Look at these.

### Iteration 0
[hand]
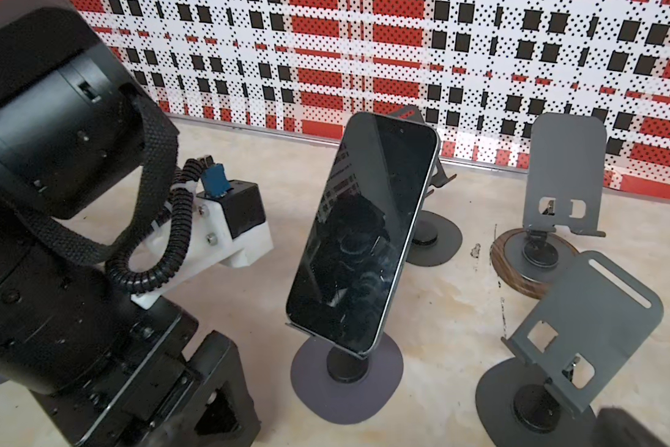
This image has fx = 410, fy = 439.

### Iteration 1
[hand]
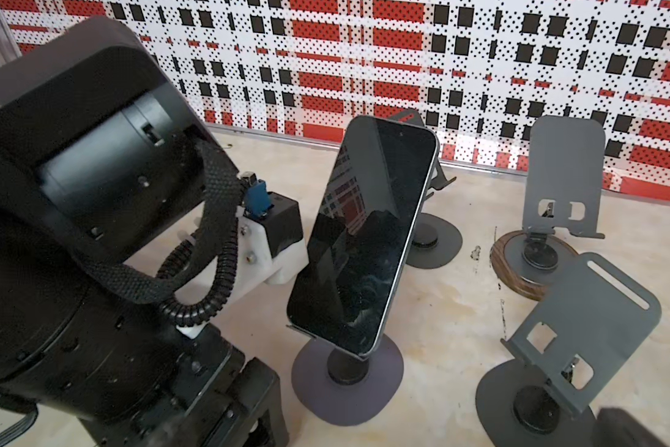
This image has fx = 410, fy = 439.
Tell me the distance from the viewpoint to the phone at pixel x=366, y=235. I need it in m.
0.275 m
